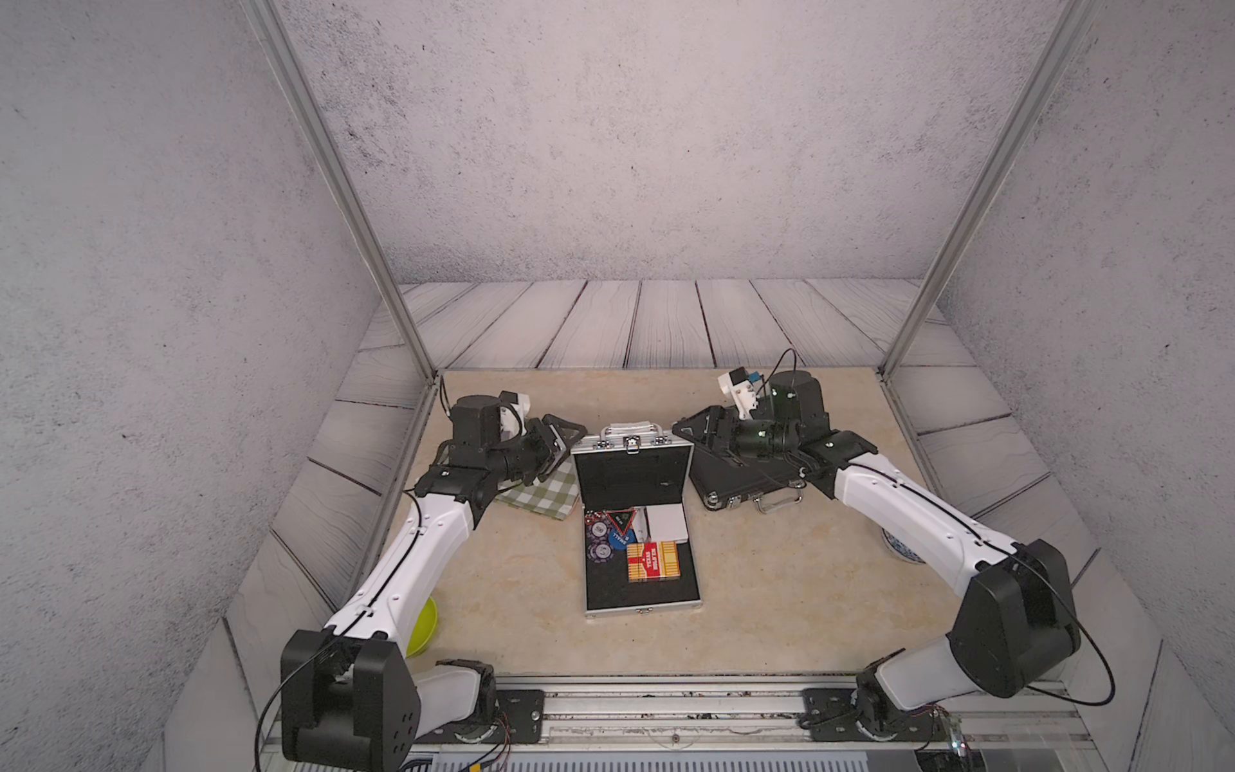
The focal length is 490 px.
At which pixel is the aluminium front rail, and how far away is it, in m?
(658, 718), 0.757 m
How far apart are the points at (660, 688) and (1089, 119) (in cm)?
107.5
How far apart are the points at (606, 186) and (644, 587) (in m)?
0.746
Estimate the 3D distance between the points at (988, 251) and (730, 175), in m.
0.513
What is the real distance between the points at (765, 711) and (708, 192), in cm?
90.4
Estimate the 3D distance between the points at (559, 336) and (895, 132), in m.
0.786
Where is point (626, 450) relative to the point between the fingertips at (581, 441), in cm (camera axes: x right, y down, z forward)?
7.4, 1.5, -1.2
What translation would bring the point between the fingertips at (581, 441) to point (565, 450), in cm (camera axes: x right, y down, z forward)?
-1.4, 0.7, -9.2
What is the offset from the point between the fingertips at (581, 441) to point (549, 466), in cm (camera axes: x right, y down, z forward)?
-3.8, 3.1, -8.2
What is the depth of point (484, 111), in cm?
82.4
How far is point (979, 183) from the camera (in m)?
0.896
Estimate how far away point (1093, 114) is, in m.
0.706
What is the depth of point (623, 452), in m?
0.791
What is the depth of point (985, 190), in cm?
89.4
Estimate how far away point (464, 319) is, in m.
1.156
